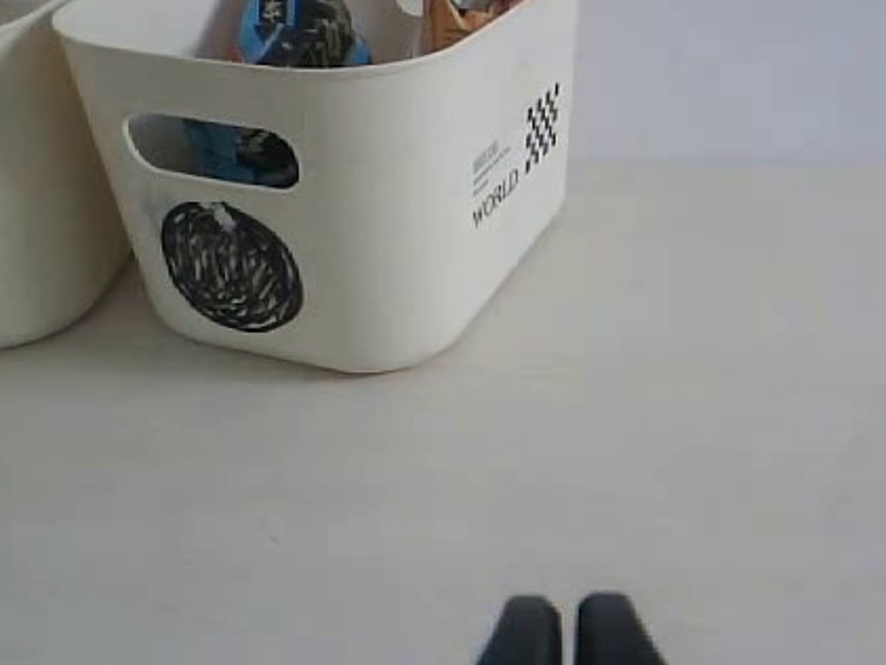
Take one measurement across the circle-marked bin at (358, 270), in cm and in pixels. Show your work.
Physical span ≈ 23.2 cm
Edge pixels: (102, 150), (567, 150)
Apparent span = 567 - 102 = 465 px
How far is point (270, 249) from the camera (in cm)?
43.0
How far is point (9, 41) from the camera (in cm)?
41.5
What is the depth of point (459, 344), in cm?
49.2
